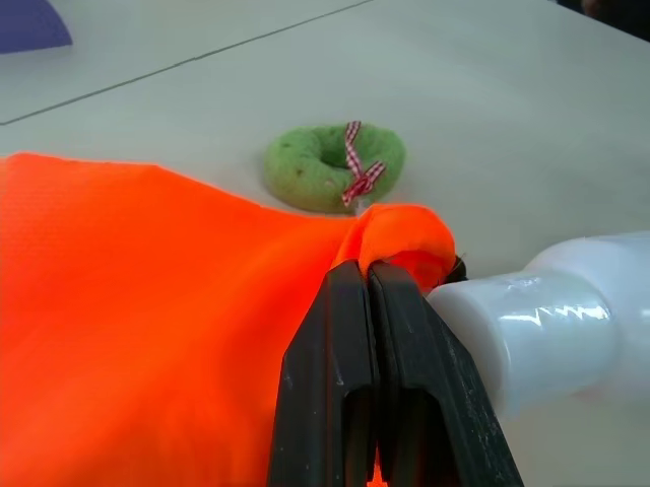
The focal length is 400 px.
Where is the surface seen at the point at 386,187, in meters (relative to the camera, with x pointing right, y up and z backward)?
(0.032, 0.030, -0.206)

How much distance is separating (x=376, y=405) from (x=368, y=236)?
43 mm

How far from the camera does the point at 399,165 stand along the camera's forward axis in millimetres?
210

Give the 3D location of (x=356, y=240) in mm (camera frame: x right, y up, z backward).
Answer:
(8, 1, -103)

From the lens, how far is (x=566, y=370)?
86 mm

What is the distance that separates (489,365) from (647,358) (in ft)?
0.131

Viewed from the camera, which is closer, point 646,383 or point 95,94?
point 646,383

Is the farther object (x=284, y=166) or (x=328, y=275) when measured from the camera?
(x=284, y=166)

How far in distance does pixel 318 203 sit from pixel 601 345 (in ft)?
0.421

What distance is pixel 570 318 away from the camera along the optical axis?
88mm

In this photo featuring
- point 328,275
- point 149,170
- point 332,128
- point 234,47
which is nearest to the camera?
point 328,275

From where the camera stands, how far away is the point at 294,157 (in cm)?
19.3

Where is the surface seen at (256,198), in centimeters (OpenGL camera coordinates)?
(-3.4, 2.3, -20.0)

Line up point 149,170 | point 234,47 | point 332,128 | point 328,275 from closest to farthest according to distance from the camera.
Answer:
point 328,275 → point 149,170 → point 332,128 → point 234,47

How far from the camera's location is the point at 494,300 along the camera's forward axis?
87 millimetres

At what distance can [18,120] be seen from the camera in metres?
0.204

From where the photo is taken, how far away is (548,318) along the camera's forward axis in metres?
0.087

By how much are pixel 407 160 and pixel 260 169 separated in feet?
0.303

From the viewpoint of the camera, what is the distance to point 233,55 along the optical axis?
29.0cm

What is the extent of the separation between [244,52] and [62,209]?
0.675ft

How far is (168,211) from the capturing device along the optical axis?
15.5cm
